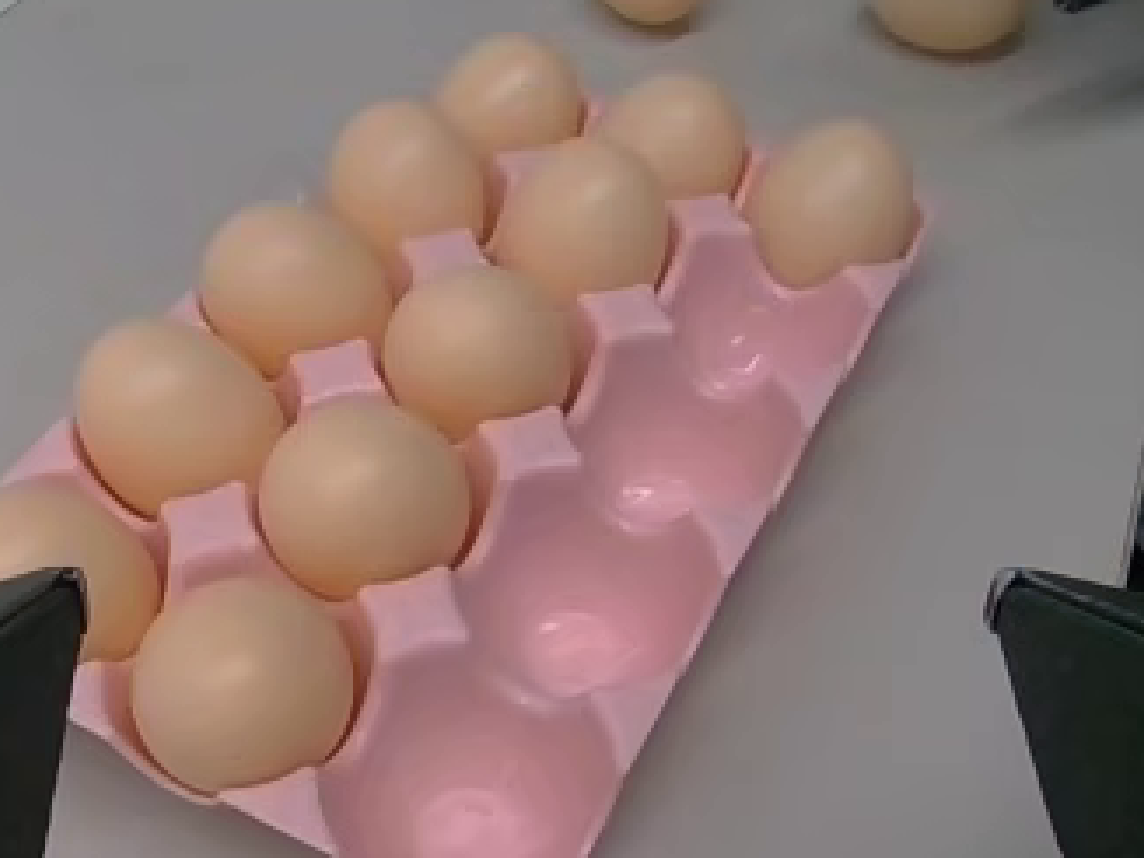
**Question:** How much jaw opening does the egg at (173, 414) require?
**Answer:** Approx. 4 cm

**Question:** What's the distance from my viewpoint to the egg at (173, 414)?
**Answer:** Approx. 26 cm

